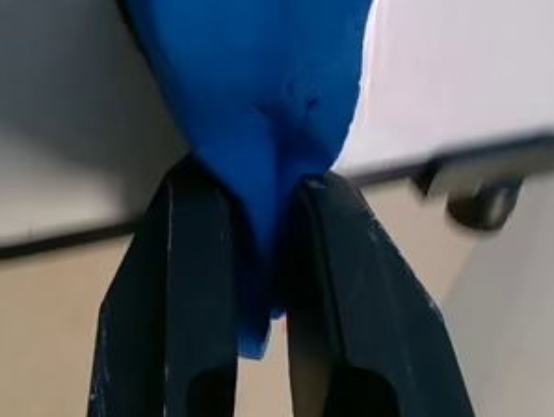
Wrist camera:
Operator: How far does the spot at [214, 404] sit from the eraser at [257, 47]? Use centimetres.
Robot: around 4.7 cm
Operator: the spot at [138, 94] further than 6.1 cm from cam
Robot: yes
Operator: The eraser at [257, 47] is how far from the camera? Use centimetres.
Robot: around 9.9 cm
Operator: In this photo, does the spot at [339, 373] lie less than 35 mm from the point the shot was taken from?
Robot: no
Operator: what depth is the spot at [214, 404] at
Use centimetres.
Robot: around 8.2 cm
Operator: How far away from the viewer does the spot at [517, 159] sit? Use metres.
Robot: around 0.143 m
